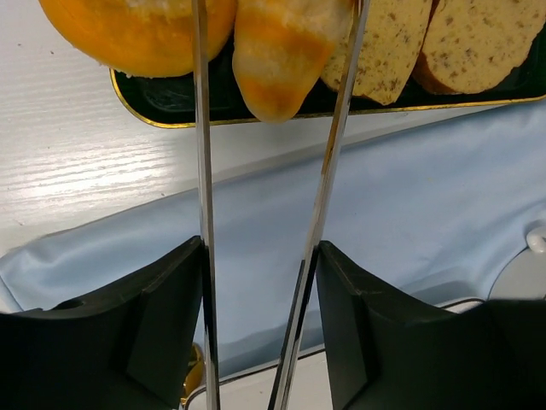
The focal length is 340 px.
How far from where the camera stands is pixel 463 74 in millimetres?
220

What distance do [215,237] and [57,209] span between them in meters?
0.10

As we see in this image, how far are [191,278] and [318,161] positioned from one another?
13.7 centimetres

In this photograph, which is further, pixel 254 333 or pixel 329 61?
pixel 254 333

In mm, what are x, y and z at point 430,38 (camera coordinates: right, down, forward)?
(100, -108, 211)

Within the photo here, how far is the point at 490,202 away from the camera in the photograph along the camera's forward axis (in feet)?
0.86

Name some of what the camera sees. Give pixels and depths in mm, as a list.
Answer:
- bread (281, 51): 167 mm
- orange doughnut (136, 29): 156 mm
- dark green tray (171, 116): 203 mm

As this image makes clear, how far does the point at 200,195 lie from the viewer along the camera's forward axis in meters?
0.22

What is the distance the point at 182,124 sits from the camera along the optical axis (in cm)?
20.1

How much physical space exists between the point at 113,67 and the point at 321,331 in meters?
0.23

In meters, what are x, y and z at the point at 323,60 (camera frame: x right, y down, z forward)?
(0.027, -0.078, 0.175)

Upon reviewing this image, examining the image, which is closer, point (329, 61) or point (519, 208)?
point (329, 61)

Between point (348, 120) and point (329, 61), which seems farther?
point (348, 120)

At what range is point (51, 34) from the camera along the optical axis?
19.5 cm

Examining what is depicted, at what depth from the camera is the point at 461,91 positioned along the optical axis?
22.3 cm

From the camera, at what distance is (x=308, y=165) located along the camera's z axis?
9.13 inches

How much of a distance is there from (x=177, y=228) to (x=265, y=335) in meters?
0.11

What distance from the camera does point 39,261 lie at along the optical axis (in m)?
0.20
